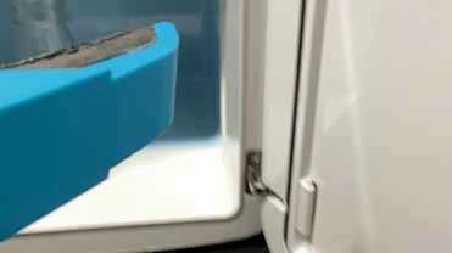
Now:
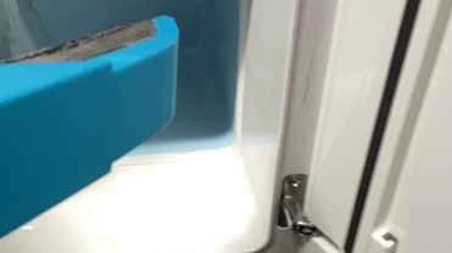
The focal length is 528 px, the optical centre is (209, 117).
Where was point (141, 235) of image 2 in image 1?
[141, 205]
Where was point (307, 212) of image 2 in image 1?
[263, 180]
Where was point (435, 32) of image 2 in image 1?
[317, 25]
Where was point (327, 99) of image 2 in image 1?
[267, 86]
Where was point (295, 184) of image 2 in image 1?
[254, 157]
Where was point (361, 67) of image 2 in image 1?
[283, 58]
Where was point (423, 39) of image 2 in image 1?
[310, 30]
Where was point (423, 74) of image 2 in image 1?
[315, 56]
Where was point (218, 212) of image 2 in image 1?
[203, 190]
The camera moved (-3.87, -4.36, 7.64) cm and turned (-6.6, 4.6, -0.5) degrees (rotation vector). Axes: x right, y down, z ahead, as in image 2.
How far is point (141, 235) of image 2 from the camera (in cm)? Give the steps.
Match in image 1: (141, 205)
Lens distortion: small
With the camera's turn undone = (141, 205) rotated by (6.6, -4.6, 0.5) degrees = (98, 143)
Parallax in y = 143 - 235 = -92 px
Pixels from centre = 143 - 117 = 26 px
Depth = (focal length · move down - pixels from centre · move ahead) / parallax = (528 · (-4.36) - 26 · 7.64) / (-92) = (-2302.08 - 198.64) / (-92) = -2500.72 / (-92) = 27.2 cm
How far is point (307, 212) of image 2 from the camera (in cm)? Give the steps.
Match in image 1: (263, 180)
Lens distortion: small
With the camera's turn undone = (263, 180) rotated by (6.6, -4.6, 0.5) degrees = (220, 119)
Parallax in y = 119 - 212 = -93 px
Pixels from centre = 119 - 117 = 2 px
Depth = (focal length · move down - pixels from centre · move ahead) / parallax = (528 · (-4.36) - 2 · 7.64) / (-93) = (-2302.08 - 15.28) / (-93) = -2317.36 / (-93) = 24.9 cm
